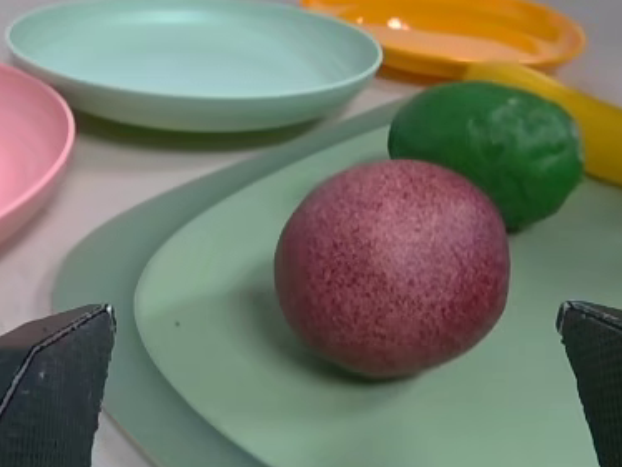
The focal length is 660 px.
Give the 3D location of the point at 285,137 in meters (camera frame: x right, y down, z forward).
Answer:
(-0.012, -0.045, 0.311)

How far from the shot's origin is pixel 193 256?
0.742 feet

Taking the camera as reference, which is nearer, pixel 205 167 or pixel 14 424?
pixel 14 424

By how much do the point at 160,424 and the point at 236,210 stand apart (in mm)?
106

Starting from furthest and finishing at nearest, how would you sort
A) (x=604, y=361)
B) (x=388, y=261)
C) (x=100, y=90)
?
(x=100, y=90), (x=388, y=261), (x=604, y=361)

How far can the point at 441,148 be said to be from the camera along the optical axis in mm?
242

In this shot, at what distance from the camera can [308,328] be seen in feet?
0.566

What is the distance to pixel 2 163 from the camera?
0.256 metres

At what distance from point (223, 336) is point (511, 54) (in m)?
0.349

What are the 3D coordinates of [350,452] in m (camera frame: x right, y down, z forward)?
(0.010, 0.056, 0.166)

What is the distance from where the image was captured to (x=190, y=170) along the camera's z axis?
10.98 inches

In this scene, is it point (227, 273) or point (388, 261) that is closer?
point (388, 261)

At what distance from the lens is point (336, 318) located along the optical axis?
166 millimetres

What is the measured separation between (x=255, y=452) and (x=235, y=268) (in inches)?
2.98

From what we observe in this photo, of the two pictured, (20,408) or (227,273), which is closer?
(20,408)

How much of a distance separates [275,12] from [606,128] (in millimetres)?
219

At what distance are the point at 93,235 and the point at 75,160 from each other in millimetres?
59

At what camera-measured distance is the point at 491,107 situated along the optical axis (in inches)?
9.45

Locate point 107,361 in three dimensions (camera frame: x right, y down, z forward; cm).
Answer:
(-3.1, 2.0, 9.8)

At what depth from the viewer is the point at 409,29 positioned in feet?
1.599

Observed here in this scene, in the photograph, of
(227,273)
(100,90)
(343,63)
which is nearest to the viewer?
(227,273)

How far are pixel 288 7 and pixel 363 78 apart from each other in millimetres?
129

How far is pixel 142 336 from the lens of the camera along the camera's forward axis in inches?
7.55
